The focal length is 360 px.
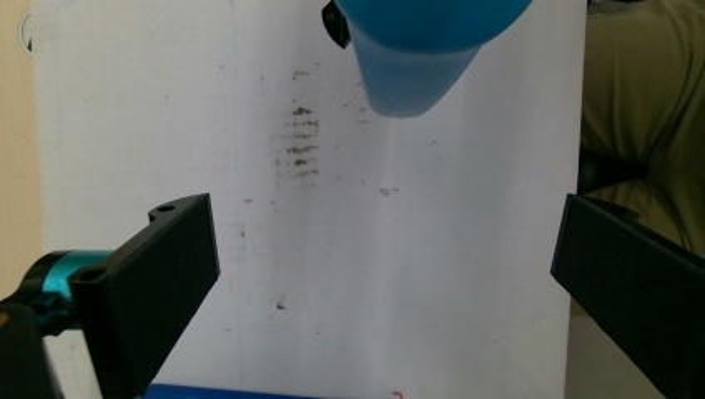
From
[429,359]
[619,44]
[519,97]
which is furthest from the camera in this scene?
[619,44]

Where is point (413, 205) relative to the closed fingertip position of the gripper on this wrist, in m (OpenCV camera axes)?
(0.043, -0.002, 0.204)

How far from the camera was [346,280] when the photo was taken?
32.8 cm

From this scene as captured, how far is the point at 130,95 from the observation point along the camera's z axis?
33.7 cm

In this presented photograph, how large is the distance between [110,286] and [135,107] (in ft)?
1.107

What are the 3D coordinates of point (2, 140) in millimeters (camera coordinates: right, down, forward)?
(-361, -61, 370)

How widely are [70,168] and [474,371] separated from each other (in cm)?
42.7

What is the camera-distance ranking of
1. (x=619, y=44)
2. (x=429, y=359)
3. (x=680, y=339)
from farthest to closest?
(x=619, y=44) → (x=429, y=359) → (x=680, y=339)

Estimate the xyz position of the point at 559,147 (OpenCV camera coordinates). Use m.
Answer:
(0.174, -0.044, 0.303)

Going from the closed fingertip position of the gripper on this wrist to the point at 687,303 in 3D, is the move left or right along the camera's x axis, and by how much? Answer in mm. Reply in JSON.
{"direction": "right", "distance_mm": 49}

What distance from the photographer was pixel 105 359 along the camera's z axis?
6.3 centimetres

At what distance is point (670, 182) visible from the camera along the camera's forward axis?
413 millimetres

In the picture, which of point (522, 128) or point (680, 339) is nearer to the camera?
point (680, 339)

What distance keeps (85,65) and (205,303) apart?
0.253 meters

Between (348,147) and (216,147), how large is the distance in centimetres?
12.2

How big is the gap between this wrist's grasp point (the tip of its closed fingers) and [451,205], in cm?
21.5

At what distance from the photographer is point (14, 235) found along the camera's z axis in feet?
1.224

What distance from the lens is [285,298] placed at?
0.335m

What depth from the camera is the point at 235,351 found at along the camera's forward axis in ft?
1.127

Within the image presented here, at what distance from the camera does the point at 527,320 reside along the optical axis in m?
0.315

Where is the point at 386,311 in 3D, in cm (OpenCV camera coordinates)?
(3.1, 10.1, 32.6)

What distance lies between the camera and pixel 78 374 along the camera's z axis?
36.5 cm

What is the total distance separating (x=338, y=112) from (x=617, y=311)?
0.270 m

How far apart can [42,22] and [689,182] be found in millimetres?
687

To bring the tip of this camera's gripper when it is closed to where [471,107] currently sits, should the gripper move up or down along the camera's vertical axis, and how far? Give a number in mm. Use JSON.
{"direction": "up", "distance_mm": 86}

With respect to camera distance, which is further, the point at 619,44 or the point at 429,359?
the point at 619,44
